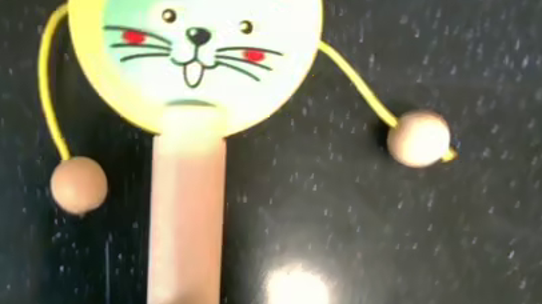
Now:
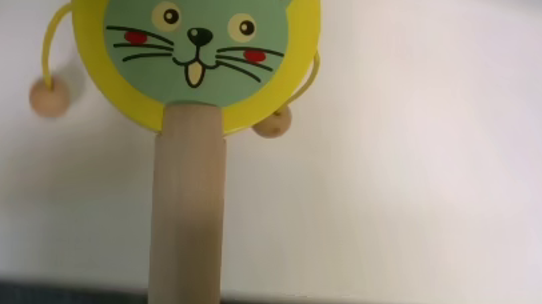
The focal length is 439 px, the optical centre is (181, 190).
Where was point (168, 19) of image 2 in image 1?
moved
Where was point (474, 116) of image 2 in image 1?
out of view
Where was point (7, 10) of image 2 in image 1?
out of view
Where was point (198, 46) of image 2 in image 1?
moved
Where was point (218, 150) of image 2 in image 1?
moved
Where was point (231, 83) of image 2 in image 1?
moved
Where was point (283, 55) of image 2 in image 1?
moved
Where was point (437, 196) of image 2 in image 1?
out of view
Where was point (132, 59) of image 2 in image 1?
moved
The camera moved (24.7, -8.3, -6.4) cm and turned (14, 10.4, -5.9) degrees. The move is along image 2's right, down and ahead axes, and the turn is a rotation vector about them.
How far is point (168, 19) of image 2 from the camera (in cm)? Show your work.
In image 1: it moved, so can't triangulate
Depth by eye ≈ 8.1 cm
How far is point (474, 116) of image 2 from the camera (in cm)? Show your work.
In image 1: out of view, so can't triangulate
Depth by eye ≈ 18.2 cm
